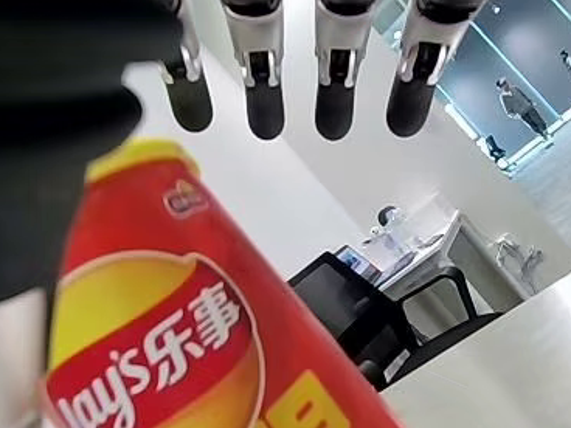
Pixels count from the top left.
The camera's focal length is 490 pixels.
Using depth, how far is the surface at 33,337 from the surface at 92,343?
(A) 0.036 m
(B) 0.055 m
A
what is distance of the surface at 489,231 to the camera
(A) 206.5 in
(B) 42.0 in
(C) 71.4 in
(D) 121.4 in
C
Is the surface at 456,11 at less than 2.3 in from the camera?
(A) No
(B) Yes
A
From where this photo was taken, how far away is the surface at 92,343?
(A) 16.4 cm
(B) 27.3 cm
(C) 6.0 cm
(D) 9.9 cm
D
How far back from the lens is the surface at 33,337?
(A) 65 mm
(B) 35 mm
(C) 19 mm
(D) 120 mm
A
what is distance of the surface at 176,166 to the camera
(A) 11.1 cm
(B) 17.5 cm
A
